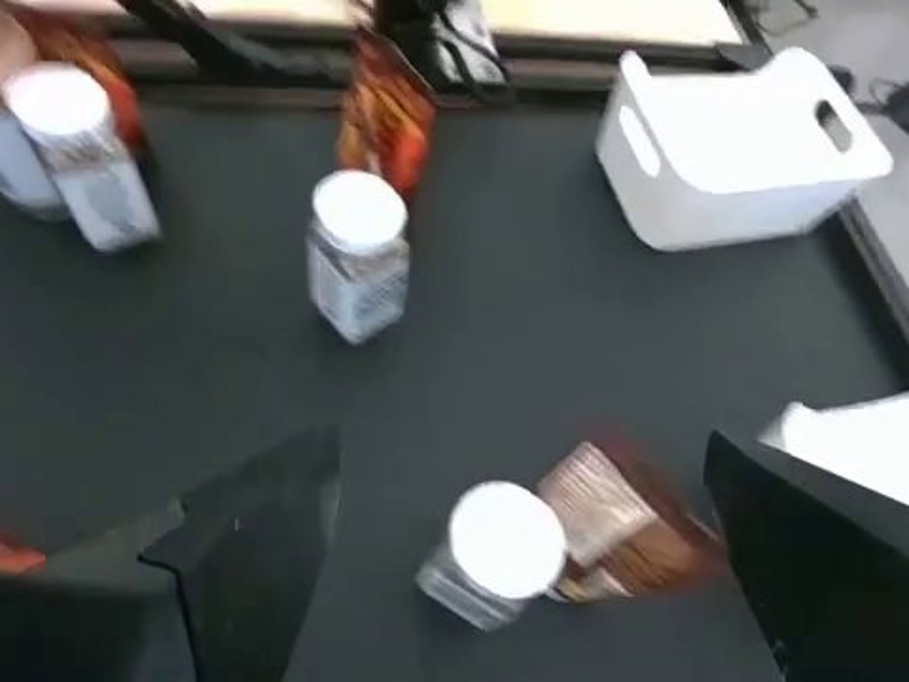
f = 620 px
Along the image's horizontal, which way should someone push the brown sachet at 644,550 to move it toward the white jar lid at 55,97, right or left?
Left.
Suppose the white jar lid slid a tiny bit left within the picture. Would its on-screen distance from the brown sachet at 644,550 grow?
Yes.
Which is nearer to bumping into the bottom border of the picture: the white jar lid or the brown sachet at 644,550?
The brown sachet.
